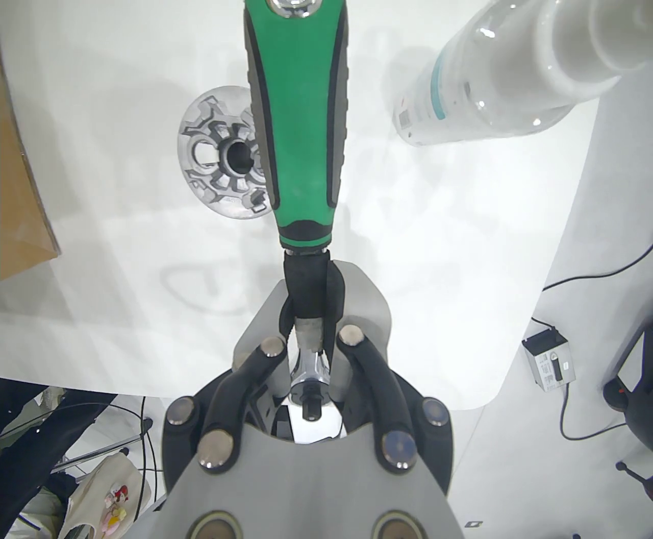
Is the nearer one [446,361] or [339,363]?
[339,363]

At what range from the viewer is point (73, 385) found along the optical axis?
0.290 metres

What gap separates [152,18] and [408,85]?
0.537ft

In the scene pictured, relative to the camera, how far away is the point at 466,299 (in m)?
0.201

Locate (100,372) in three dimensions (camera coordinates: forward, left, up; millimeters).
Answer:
(274, 253, -128)

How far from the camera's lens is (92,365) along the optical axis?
0.888ft

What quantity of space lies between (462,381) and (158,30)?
37.0cm

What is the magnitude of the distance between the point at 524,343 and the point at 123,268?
118.8 cm

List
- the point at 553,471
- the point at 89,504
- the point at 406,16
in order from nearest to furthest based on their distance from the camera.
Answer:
the point at 406,16 → the point at 89,504 → the point at 553,471

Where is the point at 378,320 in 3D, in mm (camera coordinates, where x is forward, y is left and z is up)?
(98, -23, -23)

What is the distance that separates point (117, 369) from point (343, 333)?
1.031 feet

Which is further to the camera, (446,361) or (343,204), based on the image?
(446,361)

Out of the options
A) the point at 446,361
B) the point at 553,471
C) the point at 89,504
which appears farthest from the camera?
the point at 553,471

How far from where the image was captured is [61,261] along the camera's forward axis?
0.716 feet

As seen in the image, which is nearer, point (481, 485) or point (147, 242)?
point (147, 242)

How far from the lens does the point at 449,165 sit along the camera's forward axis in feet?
0.530

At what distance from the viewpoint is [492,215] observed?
0.172 metres

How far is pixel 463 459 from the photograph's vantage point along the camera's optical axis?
3.745 ft

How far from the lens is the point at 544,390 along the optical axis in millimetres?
869

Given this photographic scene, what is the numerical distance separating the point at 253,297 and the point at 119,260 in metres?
0.122

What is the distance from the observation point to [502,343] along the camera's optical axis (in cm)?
21.6

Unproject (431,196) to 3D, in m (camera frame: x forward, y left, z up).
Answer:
(0.171, -0.079, 0.046)

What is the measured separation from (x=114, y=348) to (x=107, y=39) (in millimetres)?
277
